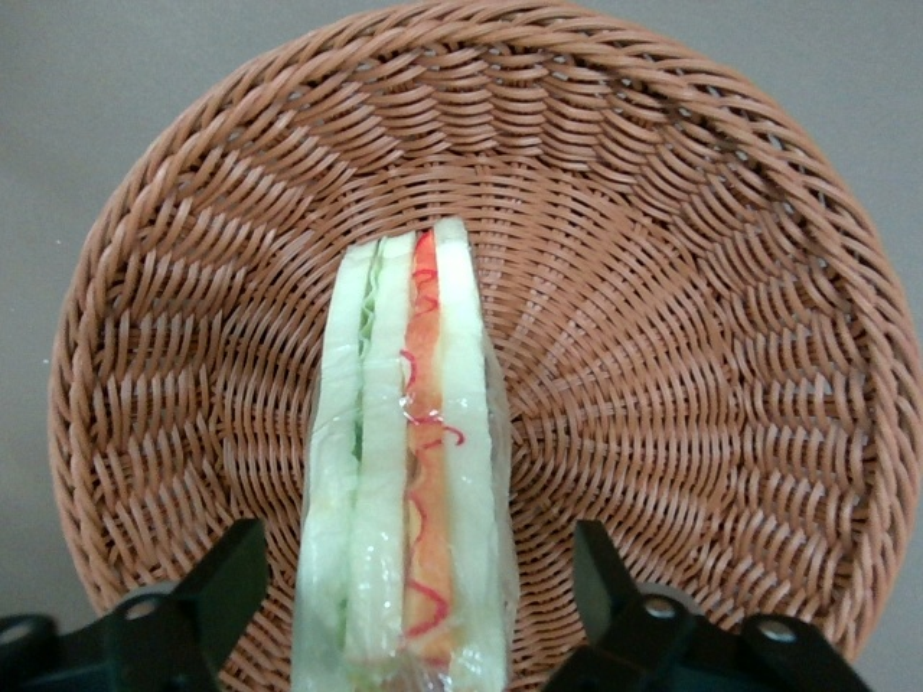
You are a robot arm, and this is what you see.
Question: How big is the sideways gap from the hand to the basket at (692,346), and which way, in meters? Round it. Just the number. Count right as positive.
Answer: 0.10

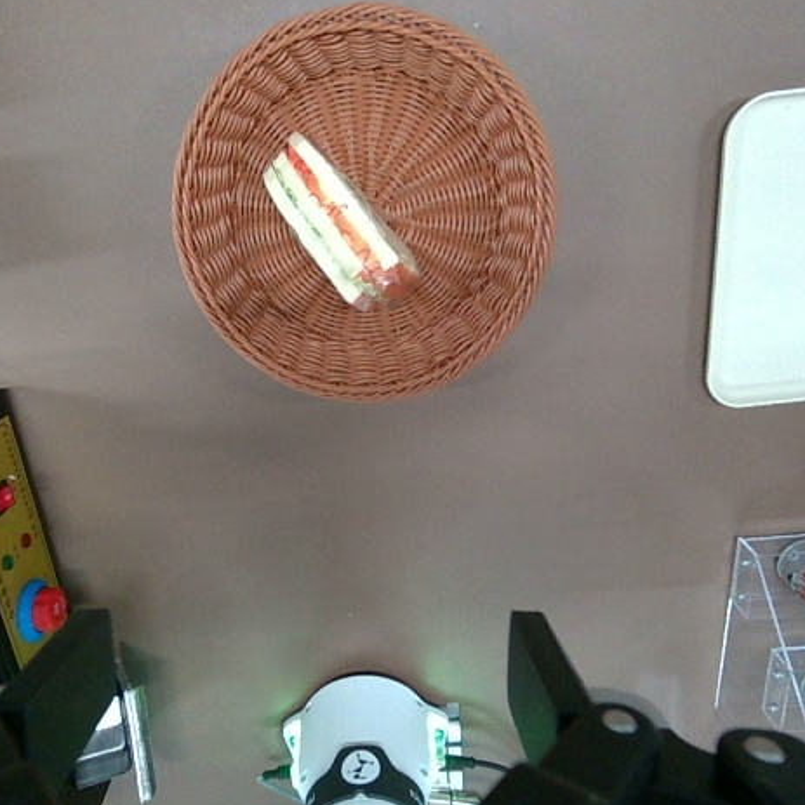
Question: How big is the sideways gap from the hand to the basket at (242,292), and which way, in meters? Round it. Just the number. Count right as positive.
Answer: -0.09

